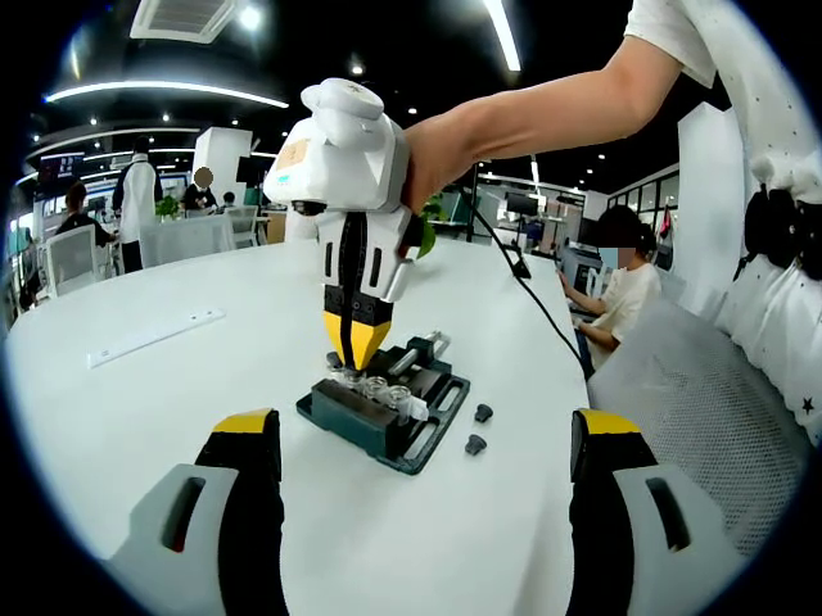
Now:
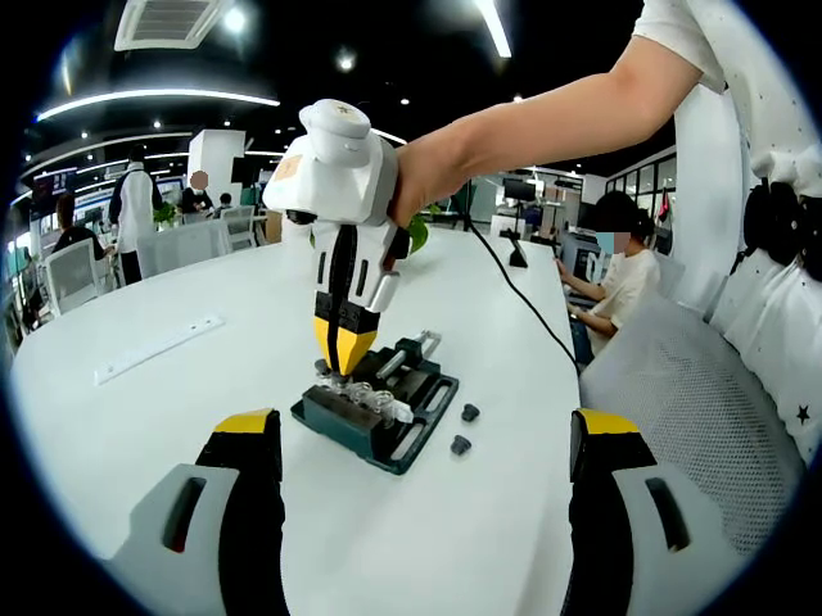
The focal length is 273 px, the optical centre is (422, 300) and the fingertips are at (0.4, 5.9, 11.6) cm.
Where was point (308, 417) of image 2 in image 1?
[316, 413]
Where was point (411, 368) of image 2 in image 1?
[422, 368]
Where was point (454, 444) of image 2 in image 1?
[469, 444]
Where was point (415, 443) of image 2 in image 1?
[429, 442]
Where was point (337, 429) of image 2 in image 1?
[347, 425]
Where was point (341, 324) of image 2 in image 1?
[354, 317]
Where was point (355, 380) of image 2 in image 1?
[368, 375]
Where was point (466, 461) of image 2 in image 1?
[480, 461]
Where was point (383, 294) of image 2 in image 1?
[399, 283]
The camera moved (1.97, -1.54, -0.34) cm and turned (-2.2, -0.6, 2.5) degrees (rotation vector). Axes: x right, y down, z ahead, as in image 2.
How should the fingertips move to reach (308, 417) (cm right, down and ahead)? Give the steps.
In image 1: (316, 413)
Lens distortion: too large to triangulate
Estimated depth ≈ 23.1 cm
Right of the camera ≈ -11.1 cm
Down from the camera ≈ 11.5 cm
From the fingertips = (right, down, depth) - fingertips = (-11.1, 11.5, 23.1) - (0.4, 5.9, 11.6) = (-11.5, 5.6, 11.5) cm
Would the fingertips close on that exact spot? no
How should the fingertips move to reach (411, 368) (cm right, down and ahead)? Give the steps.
In image 1: (422, 368)
Lens distortion: small
With the camera's turn undone = (422, 368) rotated by (2.2, 0.6, -2.5) degrees = (428, 357)
Disparity in x = 428 - 411 = 17 px
Pixels from centre = 428 - 422 = 6 px
Depth = (focal length × move right - pixels from centre × move ahead) / disparity = (273 × 1.97 - 6 × (-0.34)) / 17 = (537.81 - (-2.04)) / 17 = 539.85 / 17 = 31.8 cm
Right of the camera ≈ -1.3 cm
Down from the camera ≈ 8.2 cm
From the fingertips = (right, down, depth) - fingertips = (-1.3, 8.2, 31.8) - (0.4, 5.9, 11.6) = (-1.7, 2.3, 20.2) cm
Would the fingertips close on that exact spot? no
